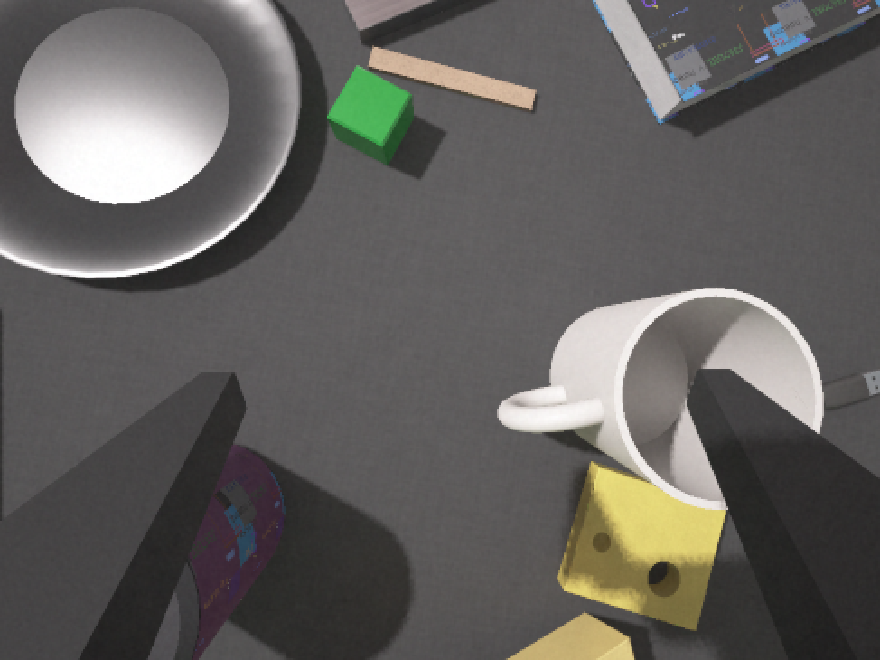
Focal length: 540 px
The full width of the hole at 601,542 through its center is 1 cm.
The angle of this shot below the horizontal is 89 degrees.
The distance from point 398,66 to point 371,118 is 5 cm.
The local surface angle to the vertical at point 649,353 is 90 degrees.
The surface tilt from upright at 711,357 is 0 degrees.
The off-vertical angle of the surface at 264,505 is 0 degrees.
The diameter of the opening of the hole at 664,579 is 2 cm.
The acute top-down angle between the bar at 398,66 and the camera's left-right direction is 13 degrees.
